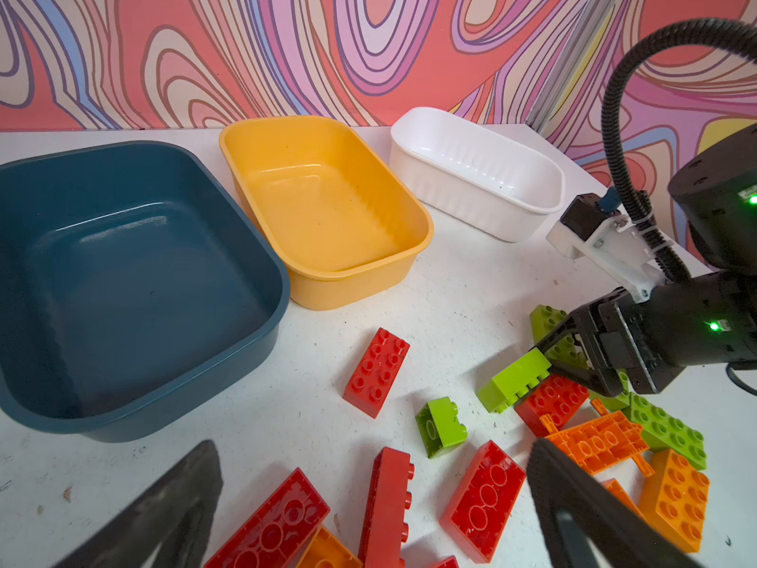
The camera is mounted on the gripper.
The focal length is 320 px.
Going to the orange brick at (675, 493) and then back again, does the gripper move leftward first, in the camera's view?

No.

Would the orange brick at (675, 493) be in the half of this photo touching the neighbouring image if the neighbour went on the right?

Yes.

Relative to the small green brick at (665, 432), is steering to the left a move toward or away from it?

Away from.

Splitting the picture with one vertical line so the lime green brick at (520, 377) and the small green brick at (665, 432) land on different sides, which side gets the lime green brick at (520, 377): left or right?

Left.

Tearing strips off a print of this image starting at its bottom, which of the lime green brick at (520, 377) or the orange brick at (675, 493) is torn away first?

The orange brick.

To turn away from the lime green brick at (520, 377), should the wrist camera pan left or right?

Left.

